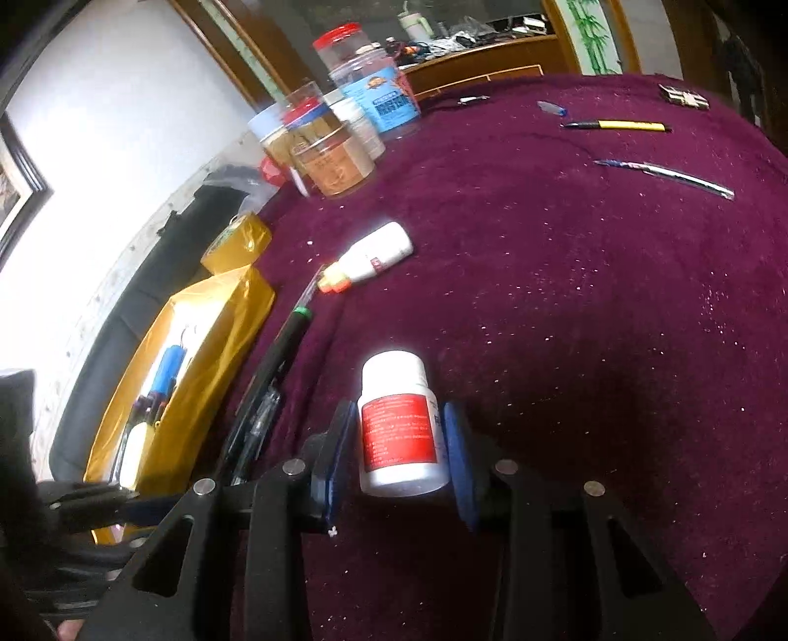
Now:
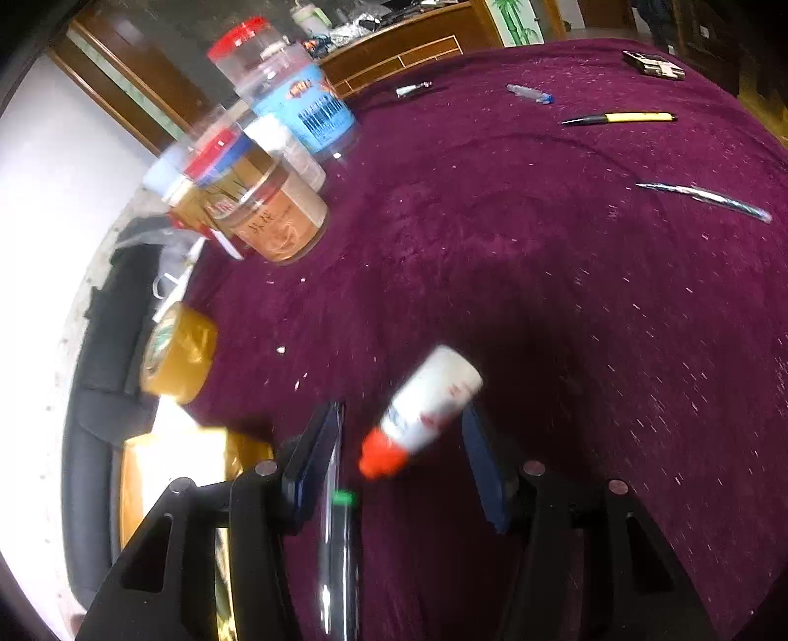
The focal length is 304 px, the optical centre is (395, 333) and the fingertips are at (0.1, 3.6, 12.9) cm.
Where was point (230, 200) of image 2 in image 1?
[306, 143]
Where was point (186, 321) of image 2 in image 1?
[252, 222]
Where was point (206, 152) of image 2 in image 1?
[297, 109]
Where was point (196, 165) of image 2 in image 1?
[289, 116]
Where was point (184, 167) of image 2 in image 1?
[280, 117]
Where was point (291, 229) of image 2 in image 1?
[343, 172]
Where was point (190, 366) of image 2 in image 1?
[244, 251]
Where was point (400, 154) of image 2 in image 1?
[439, 141]
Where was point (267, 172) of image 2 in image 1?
[335, 130]
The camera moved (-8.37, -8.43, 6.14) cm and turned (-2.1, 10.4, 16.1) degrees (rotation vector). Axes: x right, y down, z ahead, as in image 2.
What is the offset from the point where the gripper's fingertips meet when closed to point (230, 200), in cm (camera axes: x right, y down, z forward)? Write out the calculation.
Match in image 1: (306, 143)
Lens distortion: too large to triangulate
Depth ≈ 20.5 cm
Right of the camera ≈ -13.5 cm
Down from the camera ≈ -10.9 cm
Offset = (right, down, depth) − fingertips = (-13.5, -10.9, 20.5) − (0.1, 3.6, 12.9) = (-13.6, -14.5, 7.6) cm
Would the fingertips close on that exact spot? no
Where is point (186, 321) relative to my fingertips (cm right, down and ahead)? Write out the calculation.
Match in image 1: (252, 222)
Lens distortion: too large to triangulate
Depth ≈ 25.6 cm
Right of the camera ≈ -21.3 cm
Down from the camera ≈ -1.2 cm
Offset = (right, down, depth) − fingertips = (-21.3, -1.2, 25.6) − (0.1, 3.6, 12.9) = (-21.4, -4.8, 12.7) cm
Would the fingertips close on that exact spot? no
